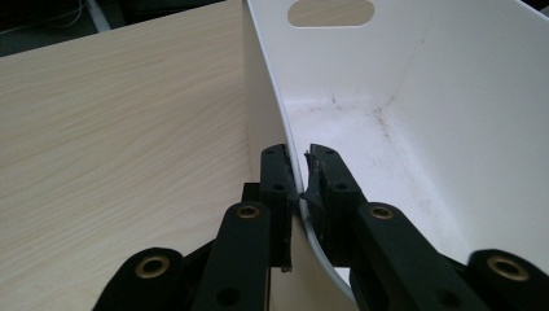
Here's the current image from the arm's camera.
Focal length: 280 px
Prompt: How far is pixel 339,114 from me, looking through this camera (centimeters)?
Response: 30.7 centimeters

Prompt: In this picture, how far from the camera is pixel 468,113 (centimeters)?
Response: 24.2 centimeters

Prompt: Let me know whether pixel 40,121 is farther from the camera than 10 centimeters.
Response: yes

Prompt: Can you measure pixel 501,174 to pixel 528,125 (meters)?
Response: 0.040 meters

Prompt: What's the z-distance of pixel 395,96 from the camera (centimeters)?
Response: 31.5 centimeters

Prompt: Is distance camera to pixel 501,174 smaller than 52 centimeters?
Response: yes

